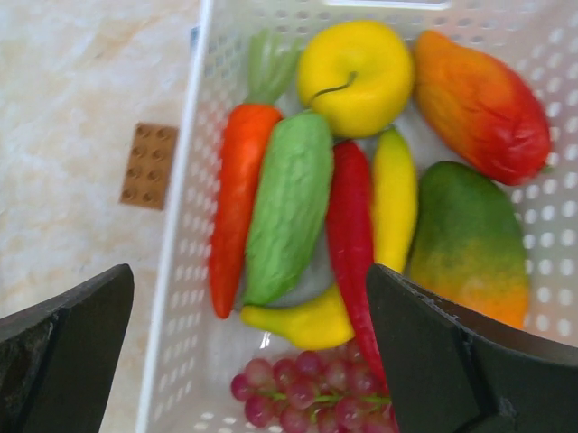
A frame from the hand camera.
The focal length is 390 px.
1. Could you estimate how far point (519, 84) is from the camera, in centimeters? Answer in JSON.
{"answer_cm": 22.4}
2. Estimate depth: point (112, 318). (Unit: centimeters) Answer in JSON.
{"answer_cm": 12.2}
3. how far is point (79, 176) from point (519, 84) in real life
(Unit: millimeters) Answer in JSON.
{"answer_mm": 304}
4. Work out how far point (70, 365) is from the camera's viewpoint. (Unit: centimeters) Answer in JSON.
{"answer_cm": 9.3}
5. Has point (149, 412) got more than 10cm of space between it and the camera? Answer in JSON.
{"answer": true}
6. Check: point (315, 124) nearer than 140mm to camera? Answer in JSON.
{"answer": false}
